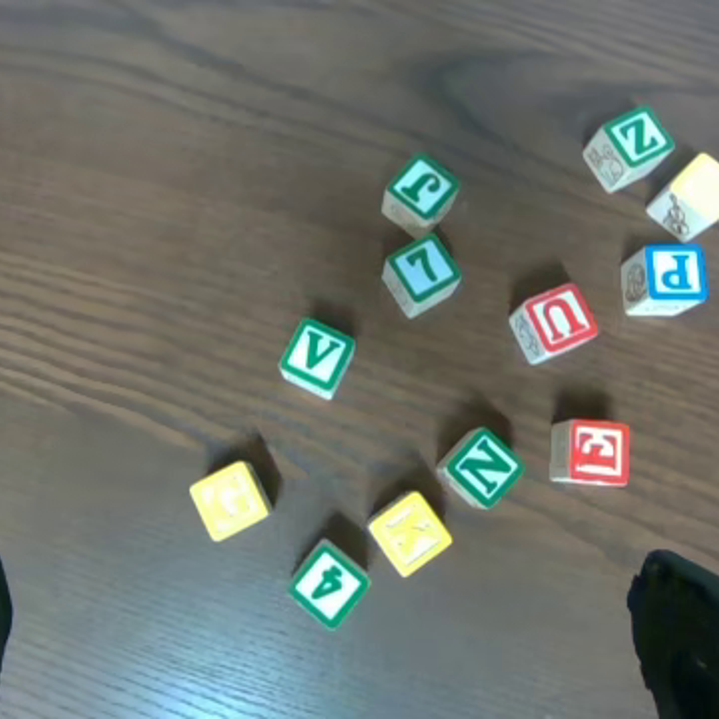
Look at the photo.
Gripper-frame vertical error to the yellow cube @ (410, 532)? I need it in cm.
Move 14.2 cm down.
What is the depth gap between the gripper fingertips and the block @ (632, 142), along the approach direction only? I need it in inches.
It's 11.7 in.
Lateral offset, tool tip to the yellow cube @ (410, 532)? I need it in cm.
From here, 4.7 cm to the right.
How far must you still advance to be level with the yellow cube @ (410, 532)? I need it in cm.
About 17.6 cm along the axis.
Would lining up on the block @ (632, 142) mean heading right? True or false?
true
